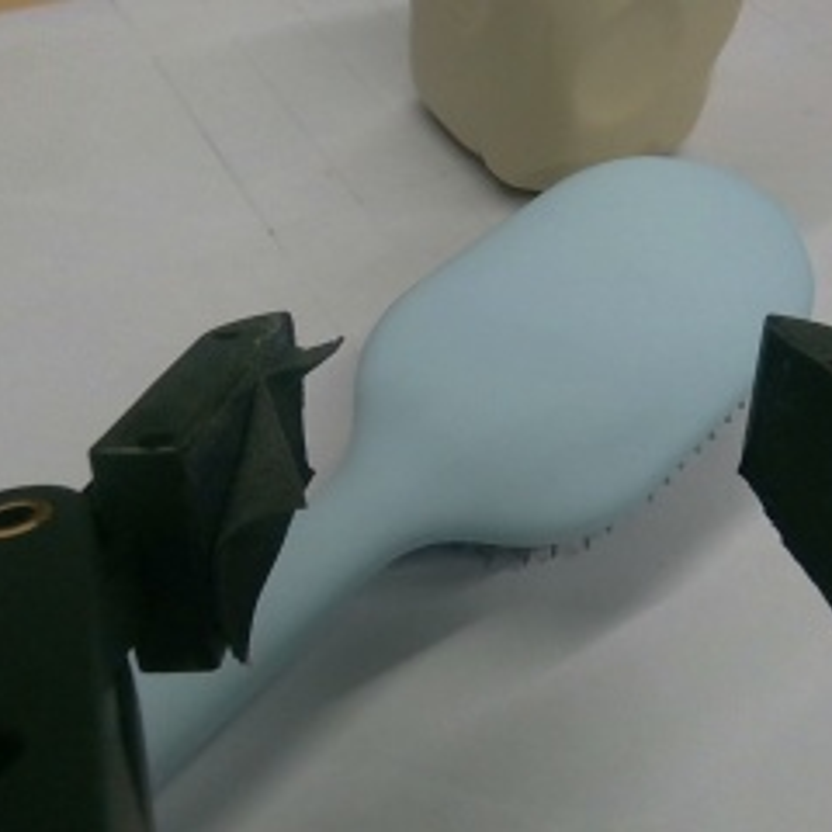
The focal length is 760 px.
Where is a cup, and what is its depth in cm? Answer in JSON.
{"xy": [570, 81], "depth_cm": 20.2}
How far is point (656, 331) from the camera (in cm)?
16.3
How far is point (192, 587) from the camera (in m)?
0.078
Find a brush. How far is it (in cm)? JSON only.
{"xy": [570, 372], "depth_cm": 15.6}
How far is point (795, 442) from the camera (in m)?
0.098
